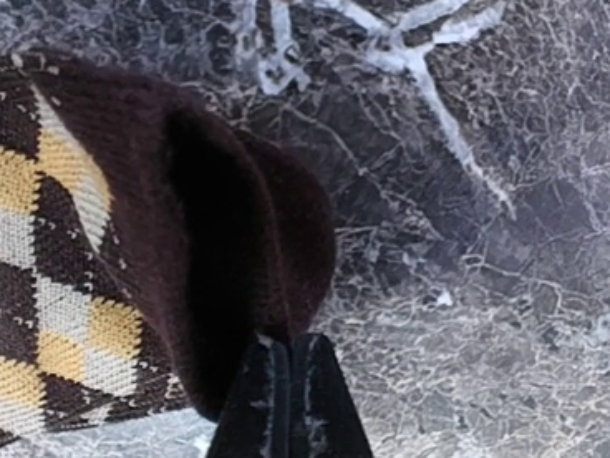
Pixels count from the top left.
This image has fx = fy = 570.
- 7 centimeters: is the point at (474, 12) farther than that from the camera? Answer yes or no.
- Yes.
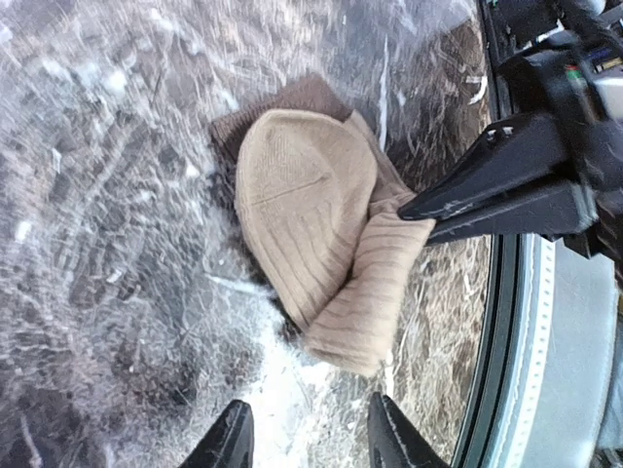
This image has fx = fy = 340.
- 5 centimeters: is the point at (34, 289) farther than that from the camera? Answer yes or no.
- Yes.
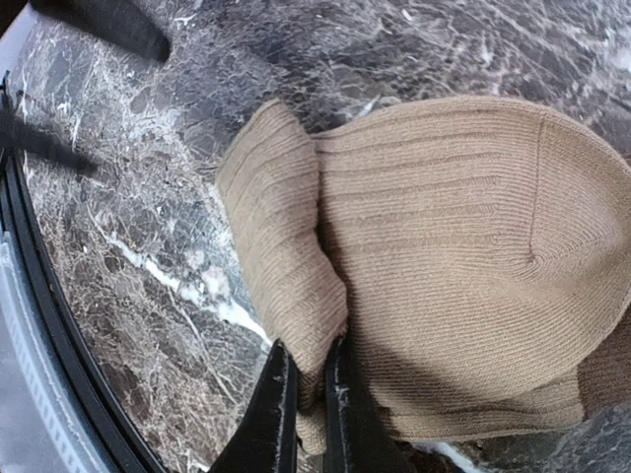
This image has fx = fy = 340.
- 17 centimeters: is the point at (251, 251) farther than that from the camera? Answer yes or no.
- No.
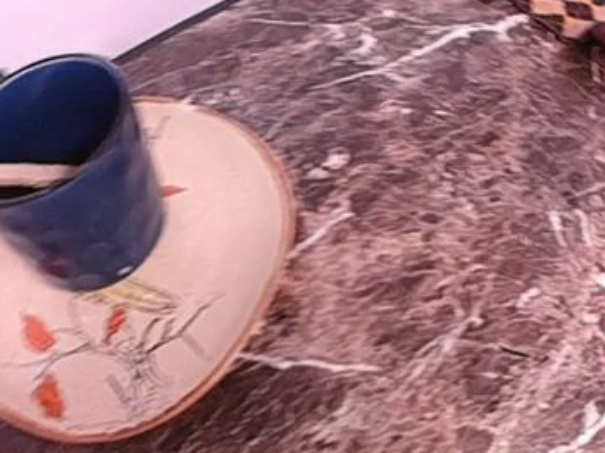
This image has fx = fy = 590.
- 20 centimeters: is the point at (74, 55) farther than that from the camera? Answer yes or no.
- Yes.
